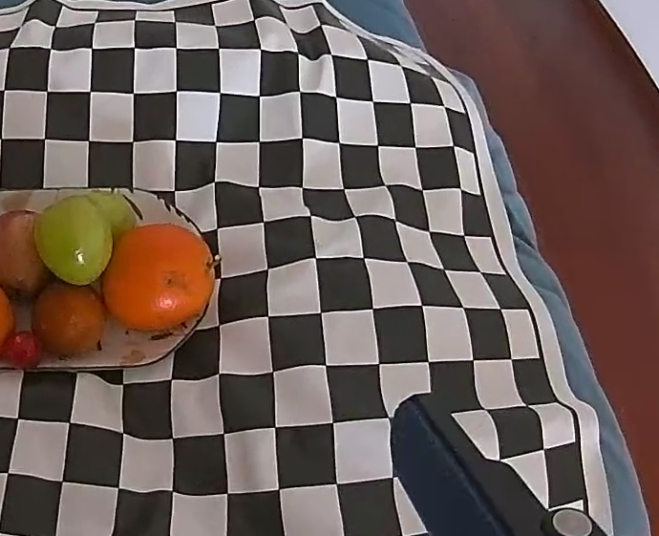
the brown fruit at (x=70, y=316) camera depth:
37.5 cm
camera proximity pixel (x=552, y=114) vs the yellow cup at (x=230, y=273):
No yellow cup visible
